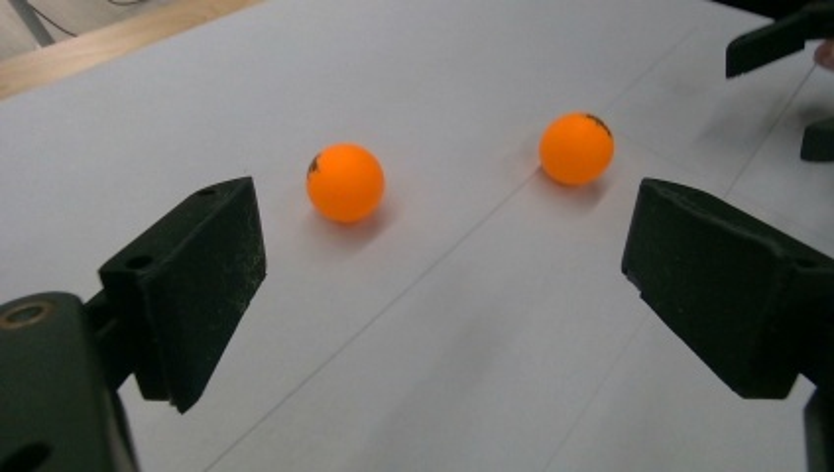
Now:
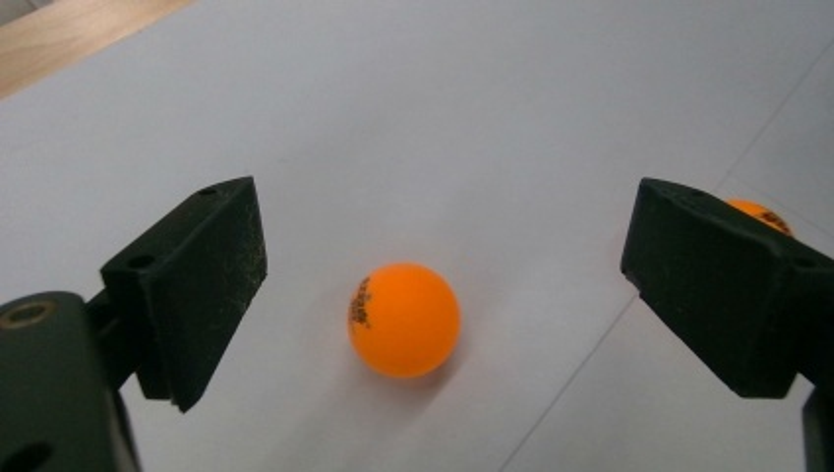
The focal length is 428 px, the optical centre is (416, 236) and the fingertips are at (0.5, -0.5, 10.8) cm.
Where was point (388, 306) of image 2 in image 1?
[333, 161]
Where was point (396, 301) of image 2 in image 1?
[339, 159]
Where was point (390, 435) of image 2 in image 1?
[332, 265]
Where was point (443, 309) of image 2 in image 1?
[374, 174]
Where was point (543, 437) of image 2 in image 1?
[445, 266]
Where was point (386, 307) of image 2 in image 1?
[332, 162]
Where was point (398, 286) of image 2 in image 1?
[341, 152]
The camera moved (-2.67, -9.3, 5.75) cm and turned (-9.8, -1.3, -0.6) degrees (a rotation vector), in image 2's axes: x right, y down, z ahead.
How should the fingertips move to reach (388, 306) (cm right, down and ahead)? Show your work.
Same point in image 1: (333, 161)
Lens distortion: small
Without the rotation = (333, 161) rotated by (9.8, 1.3, 0.6) degrees = (341, 82)
Parallax in y = 82 - 306 = -224 px
Pixels from centre = 82 - 236 = -154 px
Depth = (focal length × move down - pixels from centre × move ahead) / parallax = (428 × (-9.3) - (-154) × 5.75) / (-224) = (-3980.4 - (-885.5)) / (-224) = -3094.9 / (-224) = 13.8 cm
Right of the camera = (x - centre x) × depth / focal length = (388 - 416) × 13.8 / 428 = -0.9 cm
Down from the camera = (y - centre y) × depth / focal length = (306 - 236) × 13.8 / 428 = 2.3 cm
Offset = (right, down, depth) - fingertips = (-0.9, 2.3, 13.8) - (0.5, -0.5, 10.8) = (-1.4, 2.8, 3.0) cm
Between the fingers? no
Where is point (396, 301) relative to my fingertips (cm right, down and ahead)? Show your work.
Same point in image 1: (339, 159)
Lens distortion: small
Without the rotation = (339, 159) rotated by (9.8, 1.3, 0.6) degrees = (347, 80)
Parallax in y = 80 - 301 = -221 px
Pixels from centre = 80 - 236 = -156 px
Depth = (focal length × move down - pixels from centre × move ahead) / parallax = (428 × (-9.3) - (-156) × 5.75) / (-221) = (-3980.4 - (-897)) / (-221) = -3083.4 / (-221) = 14.0 cm
Right of the camera = (x - centre x) × depth / focal length = (396 - 416) × 14.0 / 428 = -0.7 cm
Down from the camera = (y - centre y) × depth / focal length = (301 - 236) × 14.0 / 428 = 2.1 cm
Offset = (right, down, depth) - fingertips = (-0.7, 2.1, 14.0) - (0.5, -0.5, 10.8) = (-1.2, 2.6, 3.2) cm
Between the fingers? no
